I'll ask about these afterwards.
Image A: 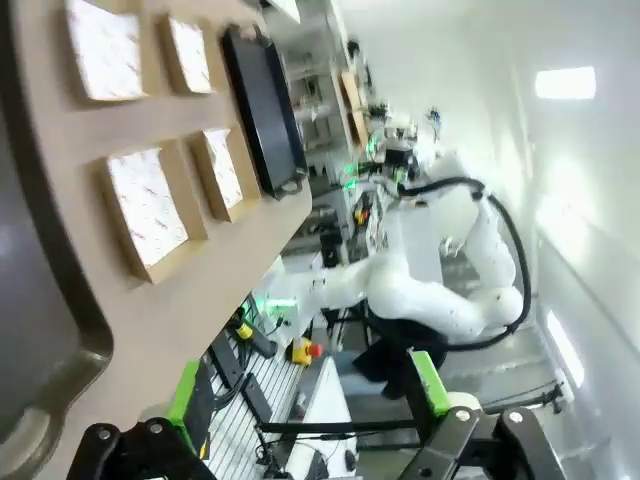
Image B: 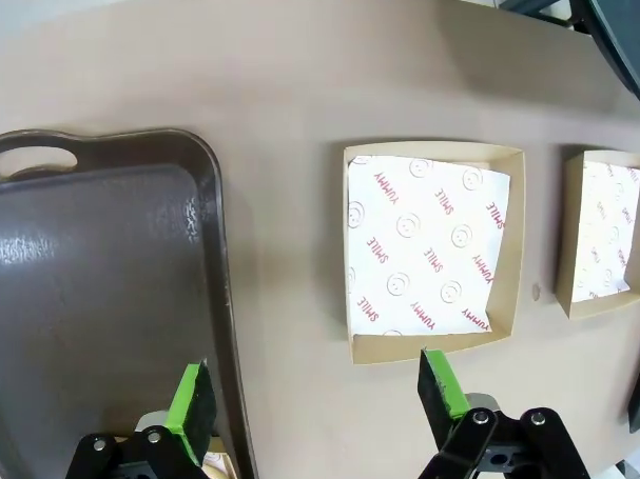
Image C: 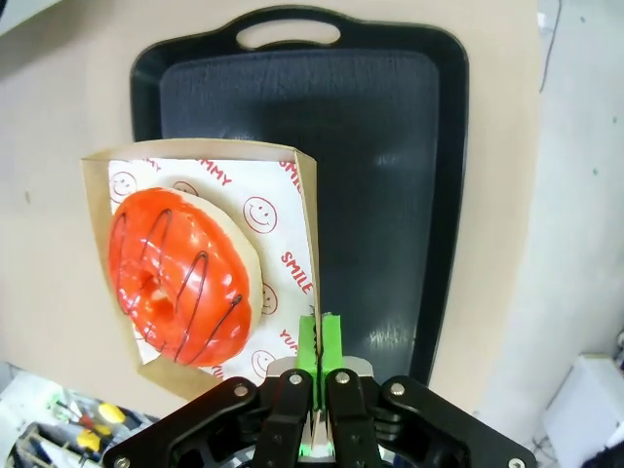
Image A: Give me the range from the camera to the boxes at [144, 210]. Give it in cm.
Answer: Maybe 39.3cm.
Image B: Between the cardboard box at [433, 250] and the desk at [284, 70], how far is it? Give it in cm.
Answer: Roughly 16.5cm.
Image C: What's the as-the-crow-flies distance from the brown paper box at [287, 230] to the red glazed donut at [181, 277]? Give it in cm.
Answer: roughly 4.7cm
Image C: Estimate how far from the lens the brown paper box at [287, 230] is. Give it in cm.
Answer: It's 14.5cm away.
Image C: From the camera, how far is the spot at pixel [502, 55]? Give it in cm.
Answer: Approximately 24.5cm.
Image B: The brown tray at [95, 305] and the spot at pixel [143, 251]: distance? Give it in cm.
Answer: Best guess: 5.8cm.
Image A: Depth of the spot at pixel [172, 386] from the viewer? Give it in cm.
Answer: Somewhere near 38.0cm.
